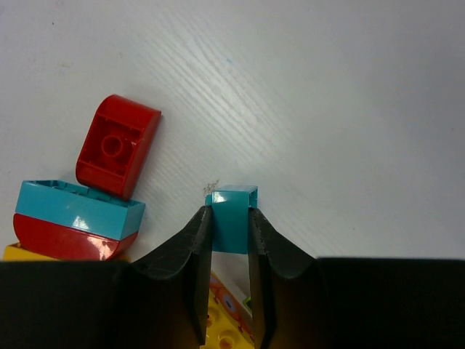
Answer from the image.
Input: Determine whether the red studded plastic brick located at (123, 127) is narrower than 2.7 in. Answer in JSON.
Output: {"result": true}
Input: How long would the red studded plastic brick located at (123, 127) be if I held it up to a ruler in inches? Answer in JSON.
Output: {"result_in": 2}
